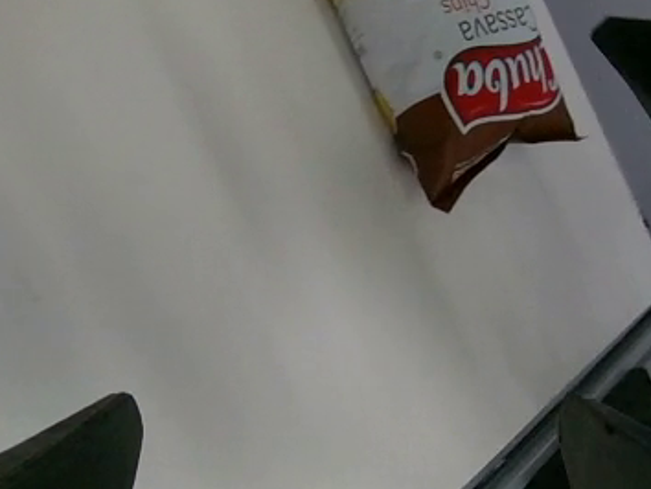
Q: What's the depth of pixel (160, 245) in this frame (centimeters)? Round it. Number only.
A: 38
Q: Pixel (13, 252) is how far from the camera (centimeters)? Round it. Number only.
A: 33
Q: what is distance between pixel (263, 462) and pixel (13, 252)
Report lengths in centimeters. Round it. Number only.
A: 16
Q: What depth would a depth sensor at the camera report for pixel (451, 342) (centimeters)? Round it. Number only.
A: 49
Q: Camera distance of pixel (580, 333) (centimeters)? Round it. Number only.
A: 58
